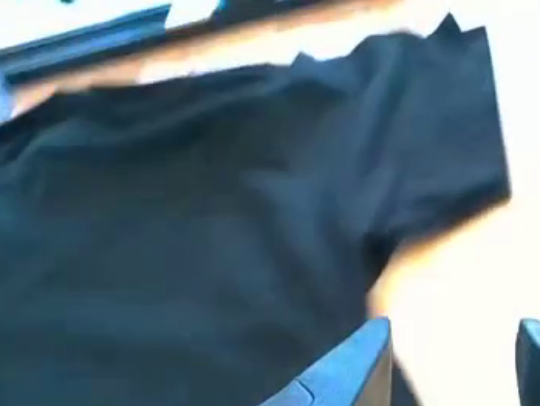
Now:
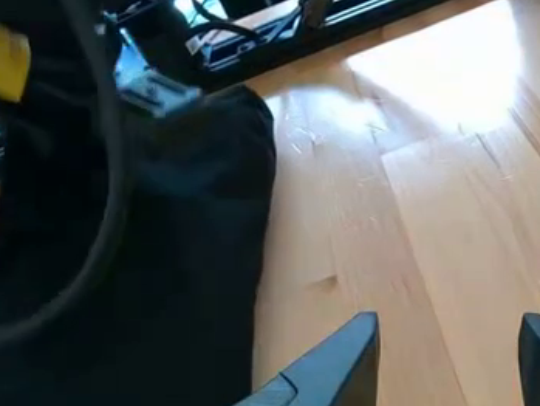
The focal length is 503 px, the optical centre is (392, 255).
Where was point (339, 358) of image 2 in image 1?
on the gripper
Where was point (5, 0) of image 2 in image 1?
out of view
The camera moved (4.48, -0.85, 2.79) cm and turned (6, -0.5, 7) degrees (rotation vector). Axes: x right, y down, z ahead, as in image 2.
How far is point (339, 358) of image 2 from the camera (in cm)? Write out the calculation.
Same point in image 1: it moves with the camera, so can't triangulate
Estimated depth ≈ 8.3 cm
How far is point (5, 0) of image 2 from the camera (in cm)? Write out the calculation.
Same point in image 1: out of view, so can't triangulate
Estimated depth ≈ 21.8 cm
